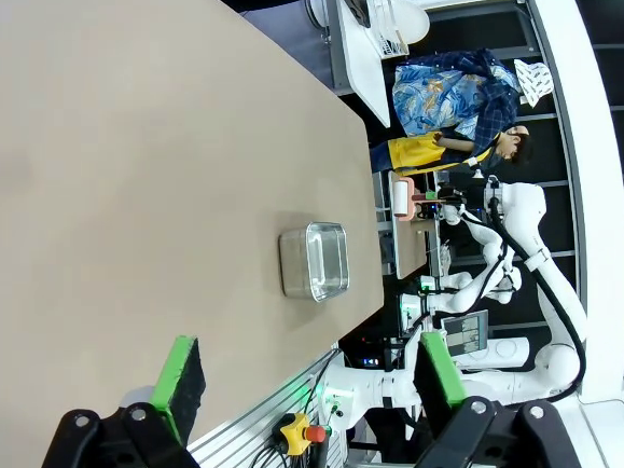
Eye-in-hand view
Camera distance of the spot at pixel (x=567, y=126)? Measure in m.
Maybe 3.809 m.

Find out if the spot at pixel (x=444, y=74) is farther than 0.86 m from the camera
yes

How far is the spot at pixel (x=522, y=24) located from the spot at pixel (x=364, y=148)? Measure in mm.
Straight line: 4940 mm.

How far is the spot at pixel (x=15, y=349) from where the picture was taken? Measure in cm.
22.2 cm, roughly.

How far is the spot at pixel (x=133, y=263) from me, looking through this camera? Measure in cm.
I'd estimate 34.7 cm.

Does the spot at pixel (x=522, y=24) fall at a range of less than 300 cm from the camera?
no

